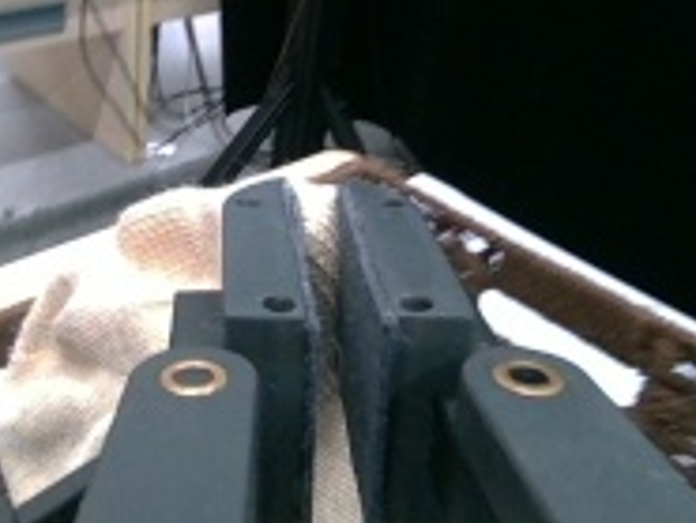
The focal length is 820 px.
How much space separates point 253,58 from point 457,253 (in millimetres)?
1338

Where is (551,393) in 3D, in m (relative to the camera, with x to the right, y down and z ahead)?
(0.017, 0.011, 0.073)

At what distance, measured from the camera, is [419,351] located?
8.3cm

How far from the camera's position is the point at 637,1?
4.273 feet

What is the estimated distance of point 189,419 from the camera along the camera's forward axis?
6.6cm

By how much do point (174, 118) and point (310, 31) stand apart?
19.77 inches

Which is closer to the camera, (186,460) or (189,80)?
(186,460)

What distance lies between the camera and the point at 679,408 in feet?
1.192

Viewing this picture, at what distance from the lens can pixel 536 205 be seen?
5.074ft

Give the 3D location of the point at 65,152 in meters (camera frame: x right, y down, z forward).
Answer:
(-0.639, -0.246, 1.769)

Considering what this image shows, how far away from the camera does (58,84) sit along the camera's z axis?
6.151ft

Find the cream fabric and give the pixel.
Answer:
[92, 317]

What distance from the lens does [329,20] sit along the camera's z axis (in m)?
1.556

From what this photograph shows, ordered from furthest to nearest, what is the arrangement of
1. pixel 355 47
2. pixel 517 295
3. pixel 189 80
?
pixel 189 80 > pixel 355 47 > pixel 517 295

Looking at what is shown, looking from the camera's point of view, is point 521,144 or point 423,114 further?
point 423,114

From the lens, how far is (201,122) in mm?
1909

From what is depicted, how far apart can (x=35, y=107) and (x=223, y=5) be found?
0.627 m

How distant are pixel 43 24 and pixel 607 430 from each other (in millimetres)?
1620
